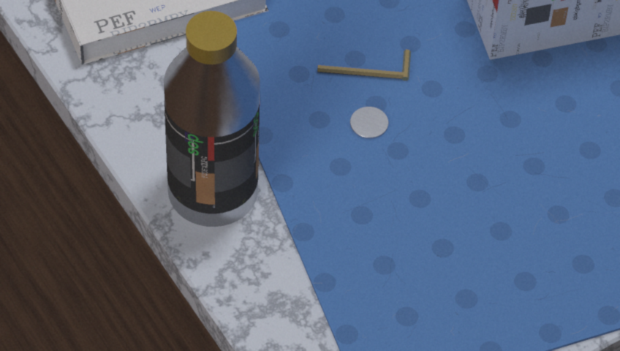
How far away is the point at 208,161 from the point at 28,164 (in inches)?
33.48

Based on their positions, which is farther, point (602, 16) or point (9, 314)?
point (9, 314)

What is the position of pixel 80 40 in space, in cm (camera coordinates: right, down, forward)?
(-15.1, -8.9, 151.2)

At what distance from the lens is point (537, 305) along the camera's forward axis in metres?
1.430

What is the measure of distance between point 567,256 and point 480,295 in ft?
0.210

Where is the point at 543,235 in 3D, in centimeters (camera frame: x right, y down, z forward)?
(14.9, 3.8, 146.0)

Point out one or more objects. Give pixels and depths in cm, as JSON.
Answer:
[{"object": "hex key", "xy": [372, 72], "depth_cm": 152.5}]

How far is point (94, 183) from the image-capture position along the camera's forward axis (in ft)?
7.261

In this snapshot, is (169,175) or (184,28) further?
(184,28)

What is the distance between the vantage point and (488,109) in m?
1.516

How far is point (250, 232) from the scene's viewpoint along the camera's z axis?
145.8 centimetres

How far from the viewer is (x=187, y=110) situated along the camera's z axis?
1.366 meters

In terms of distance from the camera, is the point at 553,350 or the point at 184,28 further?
the point at 184,28

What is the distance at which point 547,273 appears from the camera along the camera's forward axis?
1.443m

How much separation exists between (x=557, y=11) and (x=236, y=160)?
0.255 meters

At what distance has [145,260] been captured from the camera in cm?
216.5

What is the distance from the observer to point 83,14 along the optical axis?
152.4 centimetres

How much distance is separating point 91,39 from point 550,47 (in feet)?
1.011
